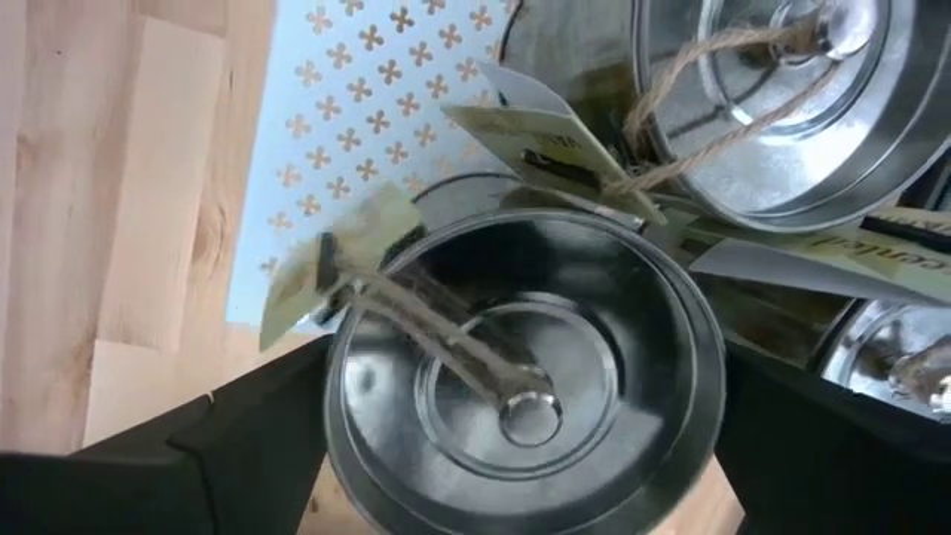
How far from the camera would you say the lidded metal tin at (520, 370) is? 8.8 cm.
